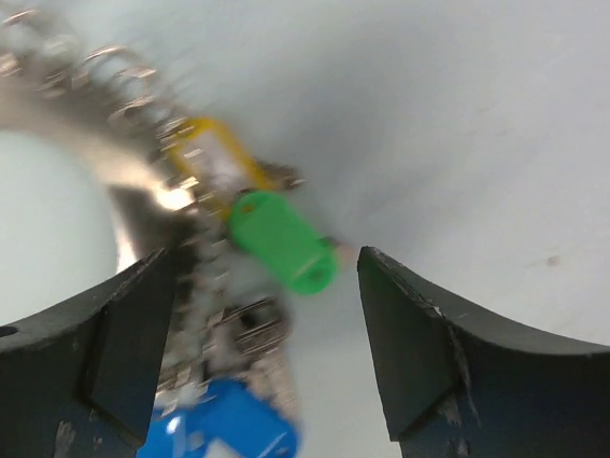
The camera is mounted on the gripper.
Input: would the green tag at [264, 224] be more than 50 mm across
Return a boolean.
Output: false
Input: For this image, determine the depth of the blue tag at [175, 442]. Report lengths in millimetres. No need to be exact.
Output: Along the camera's viewing axis, the blue tag at [175, 442] is 164 mm out.
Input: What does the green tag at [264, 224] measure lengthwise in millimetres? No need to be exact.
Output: A ruler laid along the green tag at [264, 224] would read about 48 mm.
